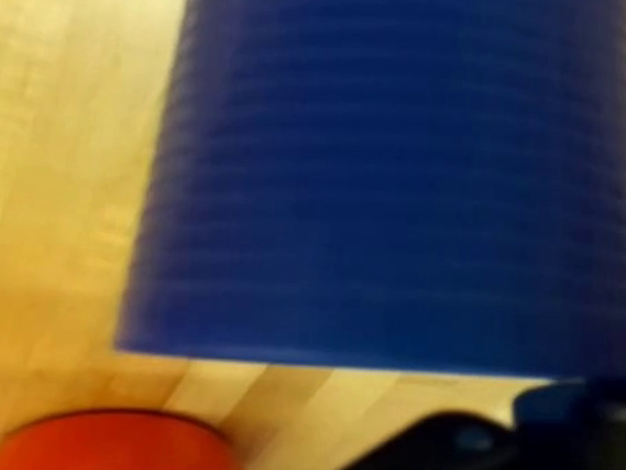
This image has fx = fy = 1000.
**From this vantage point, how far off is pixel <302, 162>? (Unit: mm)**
It's roughly 119 mm from the lens.

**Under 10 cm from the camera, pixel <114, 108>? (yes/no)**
no

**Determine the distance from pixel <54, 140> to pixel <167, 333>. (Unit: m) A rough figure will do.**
Straight line: 0.17 m.

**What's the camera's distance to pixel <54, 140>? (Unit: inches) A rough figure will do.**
Its depth is about 11 in.

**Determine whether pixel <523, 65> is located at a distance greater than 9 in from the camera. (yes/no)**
no

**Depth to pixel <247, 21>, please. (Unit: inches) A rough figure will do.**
I'd say 5 in.

